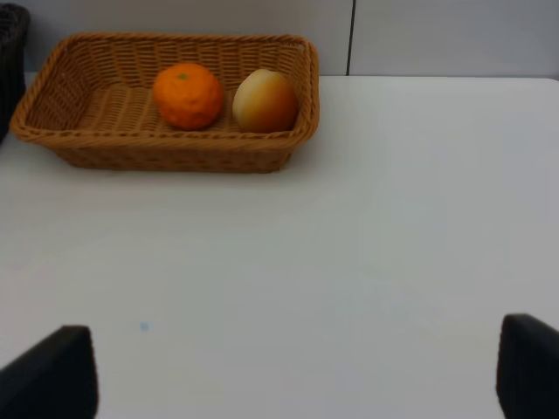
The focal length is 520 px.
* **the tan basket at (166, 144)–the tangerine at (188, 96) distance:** 8.6 cm.
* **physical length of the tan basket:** 30.1 cm.
